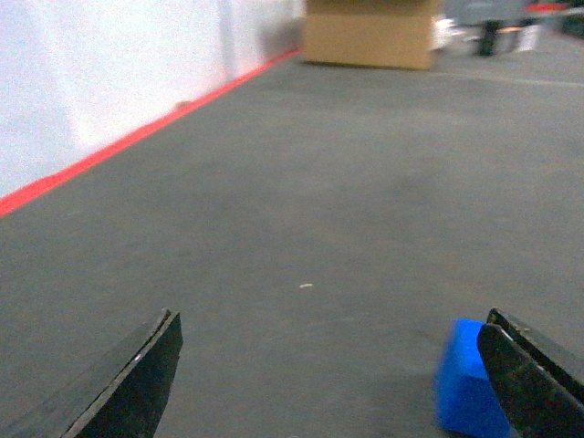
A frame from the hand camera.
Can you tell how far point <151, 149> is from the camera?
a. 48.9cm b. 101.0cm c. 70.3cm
c
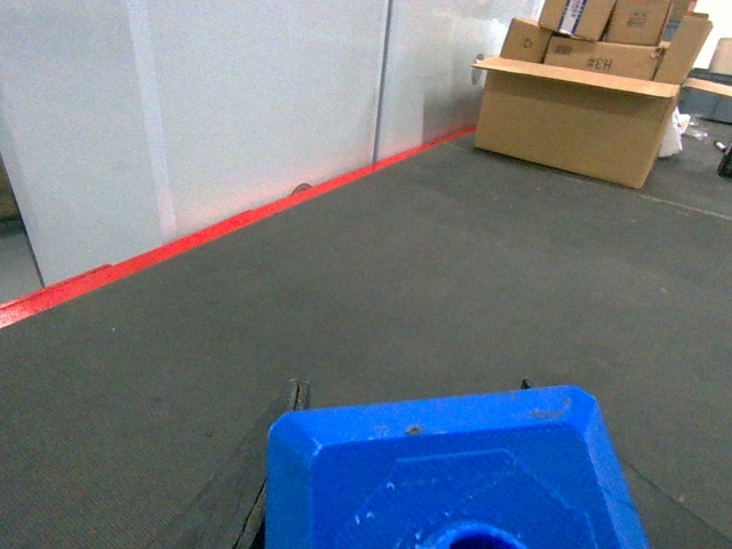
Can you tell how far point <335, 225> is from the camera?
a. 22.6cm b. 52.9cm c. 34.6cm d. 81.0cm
d
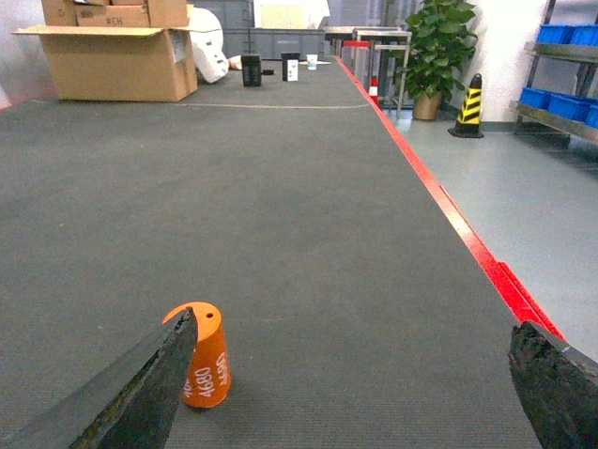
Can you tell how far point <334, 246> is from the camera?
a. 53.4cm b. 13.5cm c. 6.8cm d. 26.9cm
a
